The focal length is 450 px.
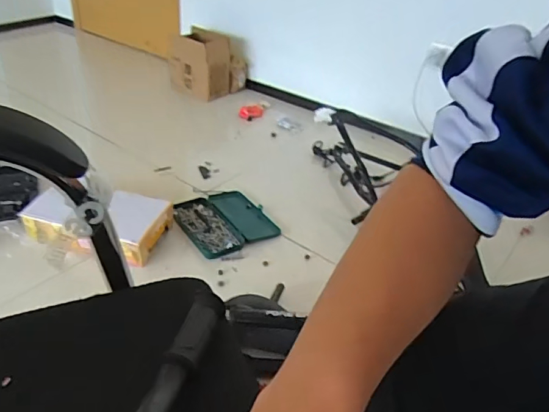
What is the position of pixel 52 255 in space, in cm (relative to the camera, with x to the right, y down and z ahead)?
(-19.9, 4.4, 38.6)

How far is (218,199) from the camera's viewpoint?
4.543ft

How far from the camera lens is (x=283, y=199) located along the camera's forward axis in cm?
151.4

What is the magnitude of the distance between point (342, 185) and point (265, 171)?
26.8cm

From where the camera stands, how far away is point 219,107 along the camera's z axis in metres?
2.10

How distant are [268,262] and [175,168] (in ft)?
1.72

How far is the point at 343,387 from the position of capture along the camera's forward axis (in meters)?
0.22

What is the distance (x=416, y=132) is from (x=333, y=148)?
330 millimetres

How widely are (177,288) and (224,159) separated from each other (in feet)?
3.75

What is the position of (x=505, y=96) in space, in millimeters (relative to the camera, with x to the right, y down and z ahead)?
(130, -61, 277)

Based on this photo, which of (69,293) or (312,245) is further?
(312,245)

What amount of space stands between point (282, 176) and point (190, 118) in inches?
27.03

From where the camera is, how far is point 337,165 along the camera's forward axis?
1.63 meters

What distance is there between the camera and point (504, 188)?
11.78 inches

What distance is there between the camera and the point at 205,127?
6.912 feet

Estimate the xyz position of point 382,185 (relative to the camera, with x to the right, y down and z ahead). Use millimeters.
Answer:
(341, -65, 1512)

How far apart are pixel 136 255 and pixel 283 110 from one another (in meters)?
1.07

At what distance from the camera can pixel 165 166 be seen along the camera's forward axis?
60.08 inches

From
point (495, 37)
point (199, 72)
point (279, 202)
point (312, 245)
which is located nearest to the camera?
point (495, 37)

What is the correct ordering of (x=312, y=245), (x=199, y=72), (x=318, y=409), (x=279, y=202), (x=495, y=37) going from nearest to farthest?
1. (x=318, y=409)
2. (x=495, y=37)
3. (x=312, y=245)
4. (x=279, y=202)
5. (x=199, y=72)

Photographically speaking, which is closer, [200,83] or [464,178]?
[464,178]

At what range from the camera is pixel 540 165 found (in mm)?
278

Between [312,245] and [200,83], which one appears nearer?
[312,245]
